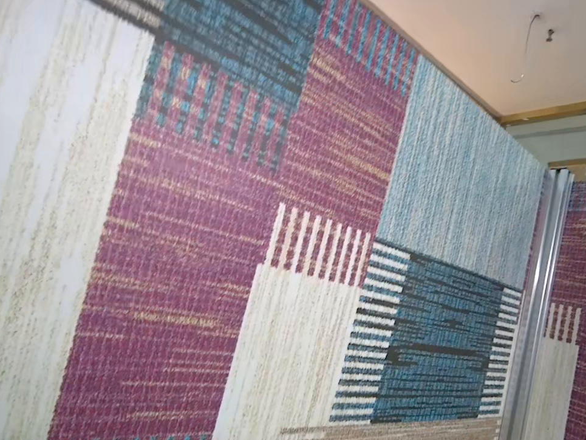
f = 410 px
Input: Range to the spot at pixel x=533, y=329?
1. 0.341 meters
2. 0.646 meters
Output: 2.
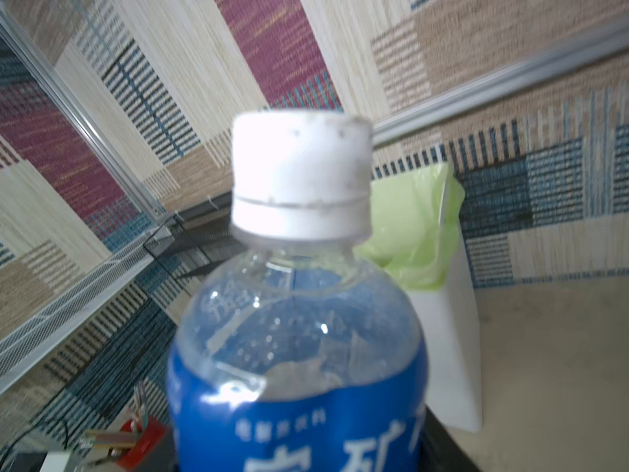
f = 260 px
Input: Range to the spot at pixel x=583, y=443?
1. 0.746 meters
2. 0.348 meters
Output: 2.
